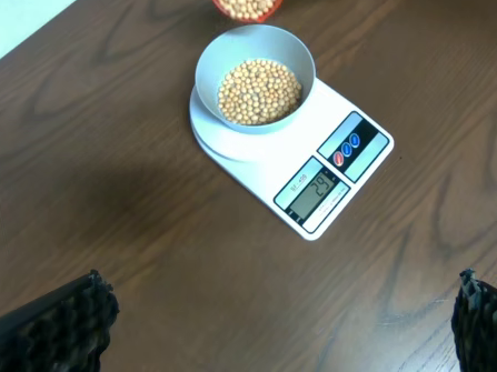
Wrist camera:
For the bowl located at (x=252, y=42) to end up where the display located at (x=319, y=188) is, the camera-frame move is 73 millimeters right, 160 millimeters down and 5 millimeters back.
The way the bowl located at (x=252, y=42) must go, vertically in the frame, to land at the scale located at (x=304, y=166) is down.
